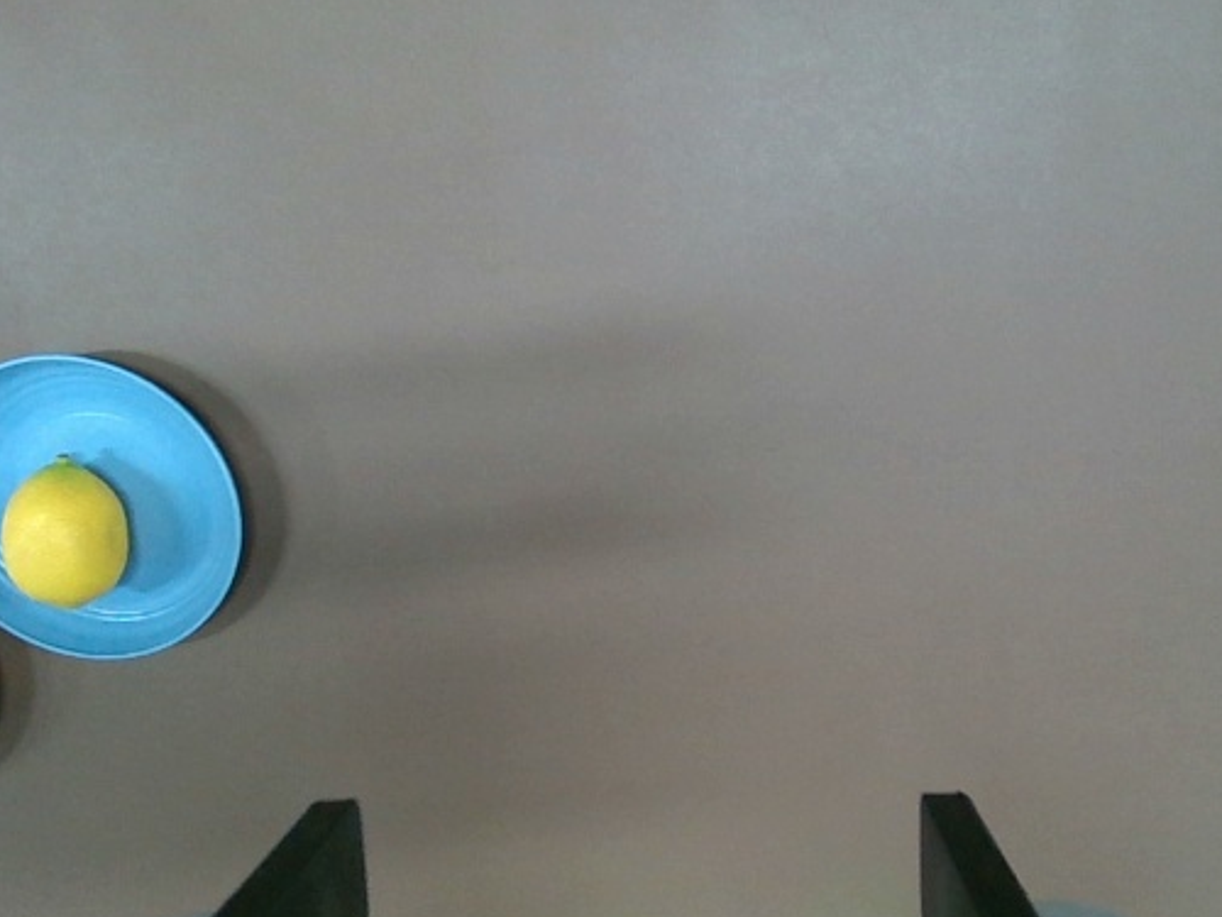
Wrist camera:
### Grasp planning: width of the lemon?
About 77 mm.

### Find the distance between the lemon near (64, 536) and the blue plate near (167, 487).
About 62 mm.

